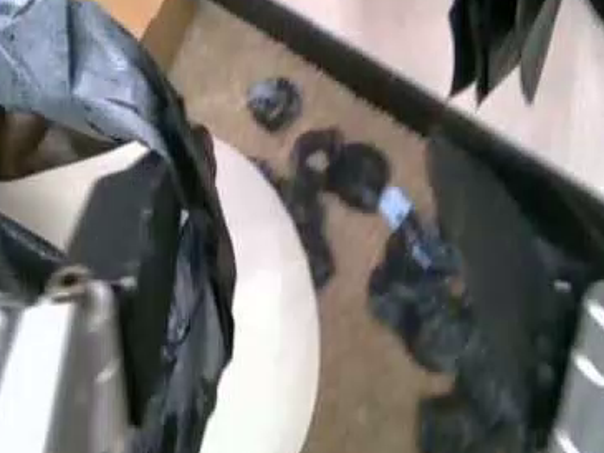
How far does point column 341, row 298 lie from the point of view of this shot? I need it in cm.
about 53.9 centimeters
What's the z-distance of point column 277, row 123 from the camera? I need it in cm.
about 62.4 centimeters
What's the z-distance of point column 386, row 334 from the camera? I need it in cm.
about 51.9 centimeters
In terms of distance from the camera, does point column 345, row 128 exceed point column 376, row 412?
yes
How far away does point column 391, row 281 sit from the point where this was shot? I need it in cm.
about 53.7 centimeters
Point column 406, row 336 is how far from the camera? I need it in cm.
about 51.6 centimeters
